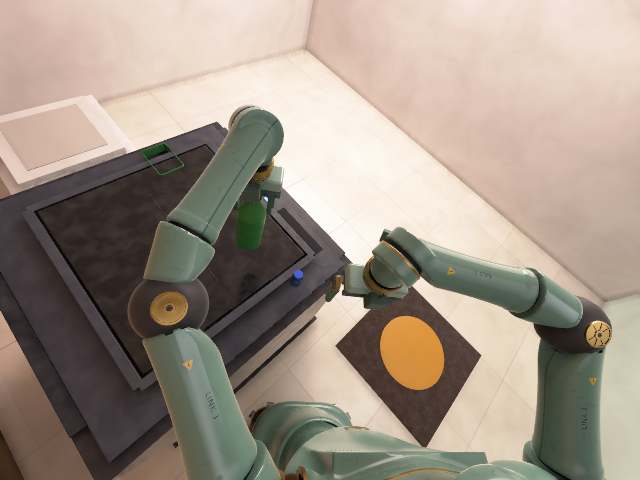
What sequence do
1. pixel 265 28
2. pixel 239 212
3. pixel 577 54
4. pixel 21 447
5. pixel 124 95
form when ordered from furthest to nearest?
pixel 265 28 → pixel 124 95 → pixel 577 54 → pixel 21 447 → pixel 239 212

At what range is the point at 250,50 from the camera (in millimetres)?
2756

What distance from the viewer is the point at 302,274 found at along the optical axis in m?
0.857

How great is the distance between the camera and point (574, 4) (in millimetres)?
1642

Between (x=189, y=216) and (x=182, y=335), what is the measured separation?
0.146 m

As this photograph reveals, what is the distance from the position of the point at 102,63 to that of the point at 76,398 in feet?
7.724

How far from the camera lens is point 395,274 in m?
0.399

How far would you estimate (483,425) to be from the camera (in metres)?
1.667

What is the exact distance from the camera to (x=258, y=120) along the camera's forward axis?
1.371 feet

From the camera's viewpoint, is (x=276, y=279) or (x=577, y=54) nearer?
(x=276, y=279)

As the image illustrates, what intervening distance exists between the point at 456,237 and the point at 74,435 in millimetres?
2461

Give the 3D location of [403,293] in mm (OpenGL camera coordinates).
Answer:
(148, -95, -493)

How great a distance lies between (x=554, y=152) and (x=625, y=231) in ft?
2.481

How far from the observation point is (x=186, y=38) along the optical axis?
2274 millimetres

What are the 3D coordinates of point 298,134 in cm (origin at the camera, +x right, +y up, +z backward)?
(-19.4, 95.2, -251.4)

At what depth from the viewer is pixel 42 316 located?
715 millimetres

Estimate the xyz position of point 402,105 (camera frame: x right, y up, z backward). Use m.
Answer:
(0.810, 1.321, -2.737)

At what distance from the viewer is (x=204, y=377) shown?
33.7 cm

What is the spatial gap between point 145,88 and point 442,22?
2450 millimetres

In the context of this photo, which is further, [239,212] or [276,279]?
[276,279]

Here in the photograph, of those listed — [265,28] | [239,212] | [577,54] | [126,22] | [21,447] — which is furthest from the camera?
[265,28]

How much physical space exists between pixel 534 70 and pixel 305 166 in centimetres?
174.3

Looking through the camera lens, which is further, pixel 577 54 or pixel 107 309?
pixel 577 54
